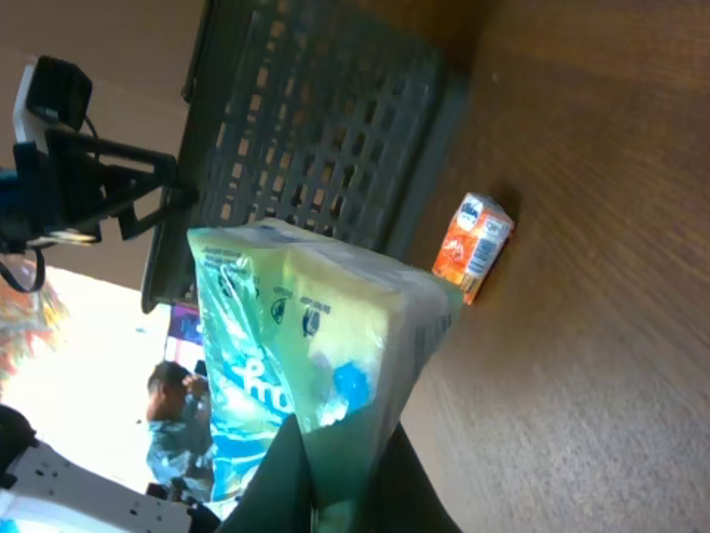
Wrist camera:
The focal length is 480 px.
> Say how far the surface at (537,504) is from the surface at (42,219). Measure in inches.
13
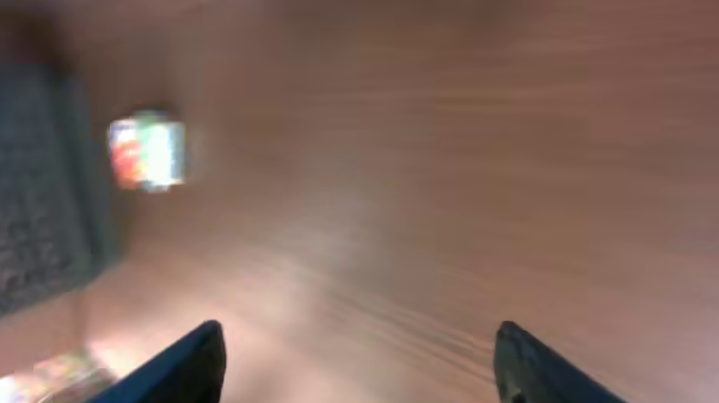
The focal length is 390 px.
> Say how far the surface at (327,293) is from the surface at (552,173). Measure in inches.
8
